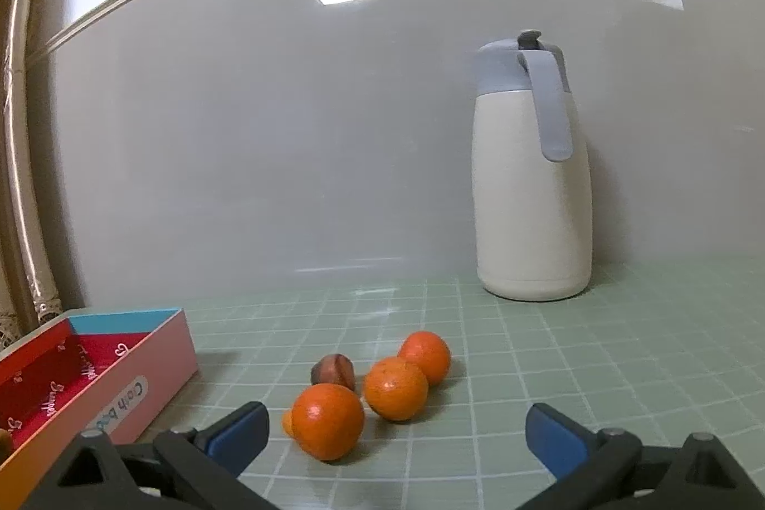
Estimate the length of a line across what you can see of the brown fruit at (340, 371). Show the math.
Physical size: about 2.9 cm
Opposite edges: (313, 366), (355, 375)
Apparent size = sqrt((355 - 313)^2 + (375 - 366)^2) = 43 px
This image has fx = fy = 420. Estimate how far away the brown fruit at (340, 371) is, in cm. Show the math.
Depth = focal length * physical size / apparent size = 420 * 2.9 / 43 = 28.3 cm
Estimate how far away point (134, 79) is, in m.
0.49
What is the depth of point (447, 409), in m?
0.26
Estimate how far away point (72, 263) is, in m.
0.62
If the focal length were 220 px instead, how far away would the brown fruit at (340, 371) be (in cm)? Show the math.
Depth = focal length * physical size / apparent size = 220 * 2.9 / 43 = 14.8 cm
